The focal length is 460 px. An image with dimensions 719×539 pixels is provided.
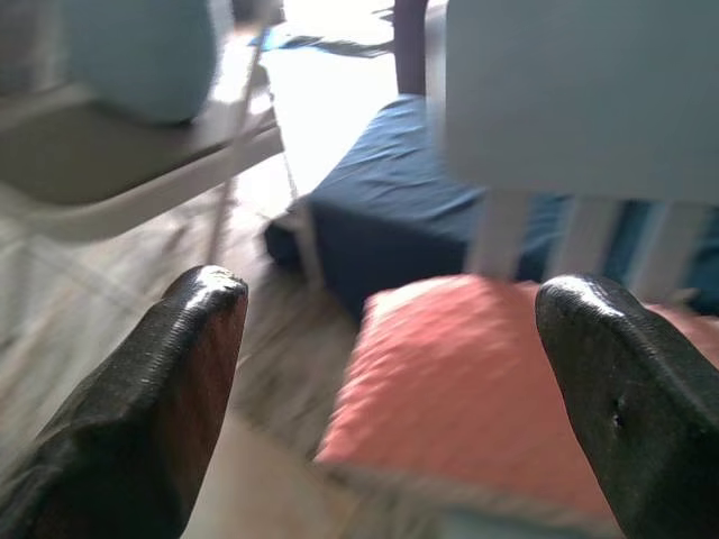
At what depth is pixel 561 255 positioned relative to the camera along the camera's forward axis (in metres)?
0.508

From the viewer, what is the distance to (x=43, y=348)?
0.885 m

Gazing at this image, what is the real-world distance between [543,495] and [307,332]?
64.2 cm

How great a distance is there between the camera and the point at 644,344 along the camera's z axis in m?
0.068

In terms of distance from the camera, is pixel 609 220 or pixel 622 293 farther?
pixel 609 220

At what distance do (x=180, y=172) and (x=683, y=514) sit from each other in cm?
60.1

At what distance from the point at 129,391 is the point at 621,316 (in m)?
0.075

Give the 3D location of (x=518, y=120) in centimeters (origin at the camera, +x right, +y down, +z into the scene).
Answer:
(14.4, -14.0, 42.9)

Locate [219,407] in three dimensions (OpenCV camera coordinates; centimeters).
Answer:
(-2.7, 2.6, 8.7)

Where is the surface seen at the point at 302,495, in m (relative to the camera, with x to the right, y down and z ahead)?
(-0.105, 0.383, 0.784)

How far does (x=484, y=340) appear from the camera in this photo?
0.429 metres

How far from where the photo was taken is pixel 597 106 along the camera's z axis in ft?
1.370

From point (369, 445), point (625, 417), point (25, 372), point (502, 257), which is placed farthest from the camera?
point (25, 372)

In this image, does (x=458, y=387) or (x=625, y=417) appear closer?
(x=625, y=417)

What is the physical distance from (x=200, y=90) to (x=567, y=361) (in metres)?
0.668

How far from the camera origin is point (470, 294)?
0.477 metres

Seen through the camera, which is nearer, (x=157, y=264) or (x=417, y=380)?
(x=417, y=380)

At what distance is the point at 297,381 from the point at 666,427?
852 mm

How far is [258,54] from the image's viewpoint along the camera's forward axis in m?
0.586

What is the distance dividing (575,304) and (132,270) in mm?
1091

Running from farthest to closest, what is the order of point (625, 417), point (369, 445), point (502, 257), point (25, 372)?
point (25, 372), point (502, 257), point (369, 445), point (625, 417)

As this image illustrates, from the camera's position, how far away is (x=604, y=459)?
77mm

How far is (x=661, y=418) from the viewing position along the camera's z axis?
0.061 meters
